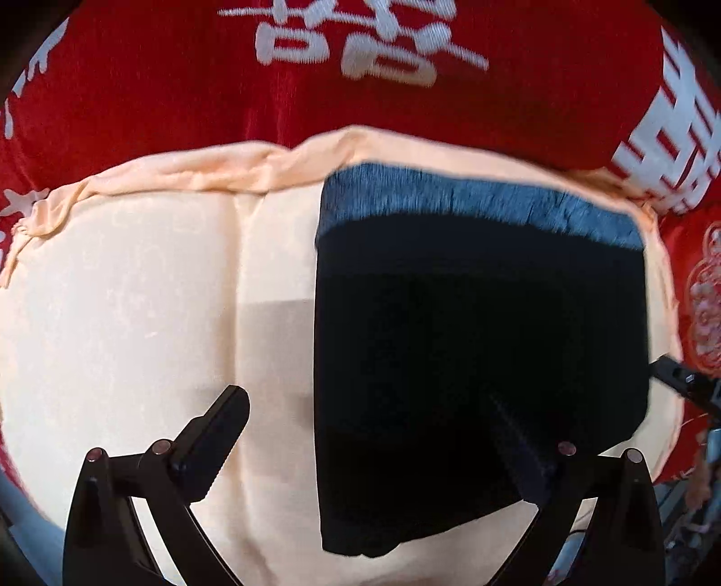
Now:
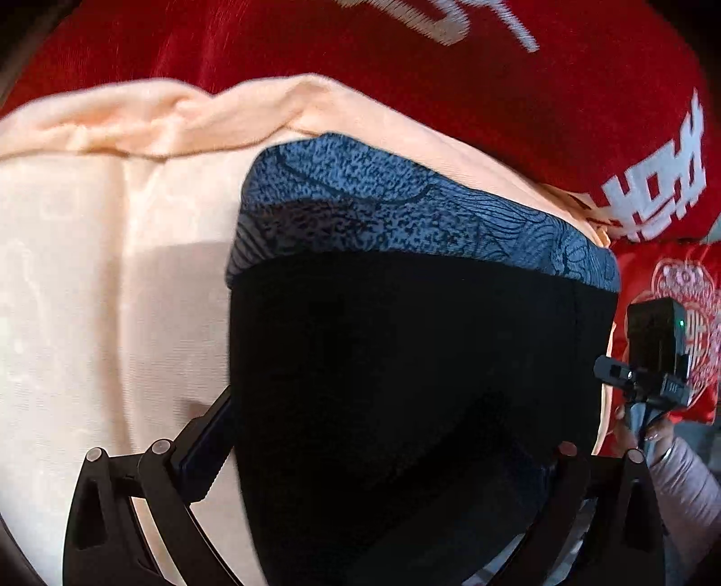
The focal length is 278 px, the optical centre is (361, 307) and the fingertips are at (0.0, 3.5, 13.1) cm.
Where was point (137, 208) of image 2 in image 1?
[247, 230]
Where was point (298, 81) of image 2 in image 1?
[344, 132]
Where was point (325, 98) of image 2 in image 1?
[365, 140]
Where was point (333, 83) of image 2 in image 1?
[368, 129]
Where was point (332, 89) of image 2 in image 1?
[368, 133]
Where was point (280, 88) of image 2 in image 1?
[333, 138]
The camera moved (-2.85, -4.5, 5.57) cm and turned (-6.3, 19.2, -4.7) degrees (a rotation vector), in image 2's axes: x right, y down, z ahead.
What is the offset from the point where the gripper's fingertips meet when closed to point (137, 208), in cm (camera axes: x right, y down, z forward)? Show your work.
Match in image 1: (247, 230)
Lens distortion: too large to triangulate
Estimated depth ≈ 11.2 cm
Right of the camera ≈ -12.8 cm
Down from the camera ≈ -5.6 cm
From the fingertips = (right, down, depth) − fingertips = (-12.8, -5.6, 11.2) − (0.0, 3.5, 13.1) = (-12.8, -9.1, -1.9) cm
Between the fingers? no
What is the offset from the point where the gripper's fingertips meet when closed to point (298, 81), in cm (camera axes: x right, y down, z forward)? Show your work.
Match in image 1: (344, 132)
Lens distortion: too large to triangulate
Estimated depth ≈ 11.5 cm
Right of the camera ≈ -3.6 cm
Down from the camera ≈ -12.7 cm
From the fingertips = (right, down, depth) − fingertips = (-3.6, -12.7, 11.5) − (0.0, 3.5, 13.1) = (-3.6, -16.2, -1.6) cm
Between the fingers? no
